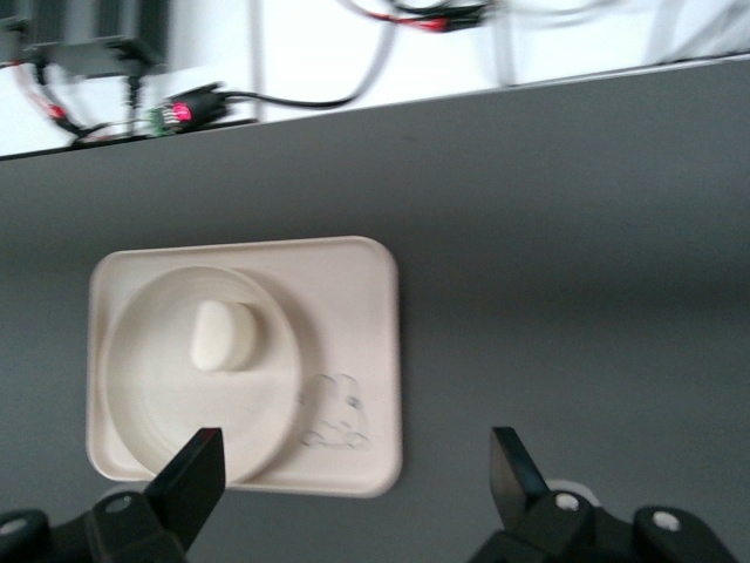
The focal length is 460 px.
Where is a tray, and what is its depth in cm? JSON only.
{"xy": [369, 341], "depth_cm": 40.1}
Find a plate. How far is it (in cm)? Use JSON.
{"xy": [152, 399], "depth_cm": 43.9}
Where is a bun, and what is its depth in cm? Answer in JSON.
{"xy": [223, 334], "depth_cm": 42.7}
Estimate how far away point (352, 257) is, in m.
0.411
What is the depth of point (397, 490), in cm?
38.9
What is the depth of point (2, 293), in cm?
48.7
